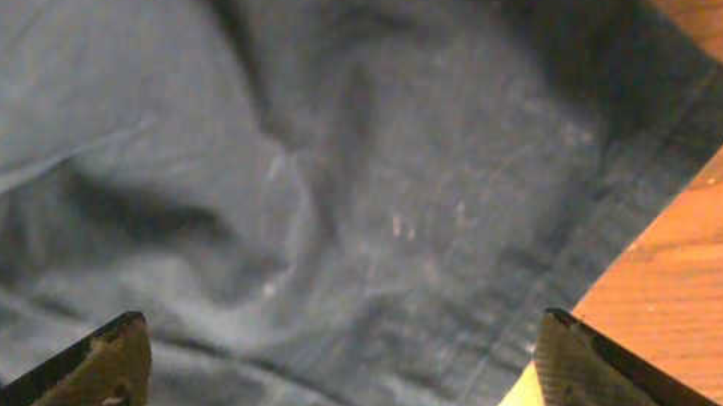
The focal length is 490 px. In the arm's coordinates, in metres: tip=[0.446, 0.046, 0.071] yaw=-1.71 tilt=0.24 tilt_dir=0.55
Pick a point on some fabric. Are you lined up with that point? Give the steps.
Fabric: pixel (312, 129)
Spot straight below the gripper: (375, 222)
Offset right in the image ≈ -0.022 m
Offset up in the image ≈ 0.031 m
Image right, in the arm's axes = (cos(yaw), sin(yaw)) = (cos(-1.71), sin(-1.71)) = (-0.139, -0.990)
Image up, in the arm's axes = (-sin(yaw), cos(yaw)) = (0.990, -0.139)
Move = offset right · image right + offset up · image up = -0.022 · (-0.139, -0.990) + 0.031 · (0.990, -0.139) = (0.034, 0.017) m
Goal = tip + move = (0.446, 0.046) + (0.034, 0.017) = (0.480, 0.063) m
Length of the move = √(0.034² + 0.017²) = 0.038 m
Lined up (within 0.02 m)? 0.038 ≥ 0.02, so no
